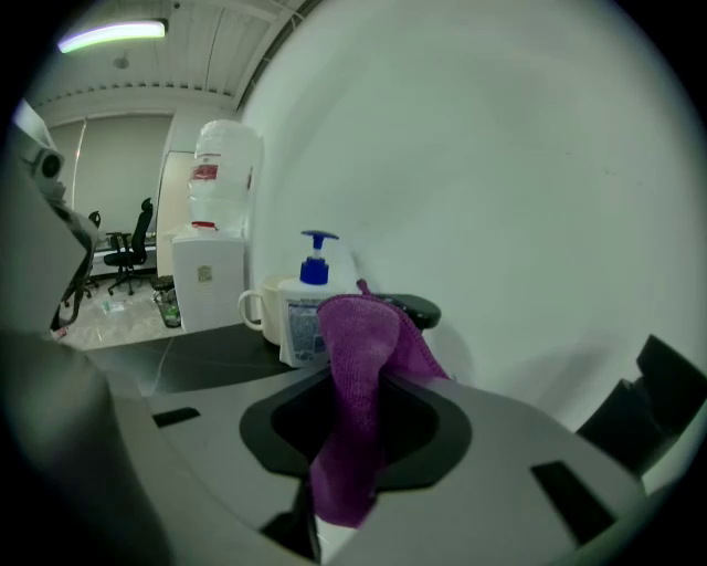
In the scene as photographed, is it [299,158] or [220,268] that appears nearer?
[299,158]

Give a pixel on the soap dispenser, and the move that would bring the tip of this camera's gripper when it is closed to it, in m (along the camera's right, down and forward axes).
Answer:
(306, 310), offset (-0.044, -0.024, 0.063)

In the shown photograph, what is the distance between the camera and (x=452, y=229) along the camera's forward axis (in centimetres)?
11.9

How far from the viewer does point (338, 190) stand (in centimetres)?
20.9

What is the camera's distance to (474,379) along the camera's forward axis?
0.366 feet

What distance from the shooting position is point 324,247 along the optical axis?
0.242 m

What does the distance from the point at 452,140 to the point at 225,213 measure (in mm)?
806

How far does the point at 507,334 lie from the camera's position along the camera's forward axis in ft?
0.311

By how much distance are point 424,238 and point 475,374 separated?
0.410ft

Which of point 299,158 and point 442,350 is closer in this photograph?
point 442,350

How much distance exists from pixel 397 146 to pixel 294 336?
0.233 metres

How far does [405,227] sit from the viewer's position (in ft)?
0.487

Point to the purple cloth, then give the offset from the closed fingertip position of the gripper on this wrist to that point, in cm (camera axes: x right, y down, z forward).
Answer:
(351, 333), offset (0.5, -2.4, -1.3)

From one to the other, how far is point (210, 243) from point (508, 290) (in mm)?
816

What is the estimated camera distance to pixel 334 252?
22.6 cm

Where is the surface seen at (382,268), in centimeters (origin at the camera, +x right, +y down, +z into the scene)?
(2.9, -1.5, 17.2)

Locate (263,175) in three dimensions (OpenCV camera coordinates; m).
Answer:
(-0.308, -0.361, 0.463)

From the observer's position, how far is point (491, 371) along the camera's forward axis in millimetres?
102
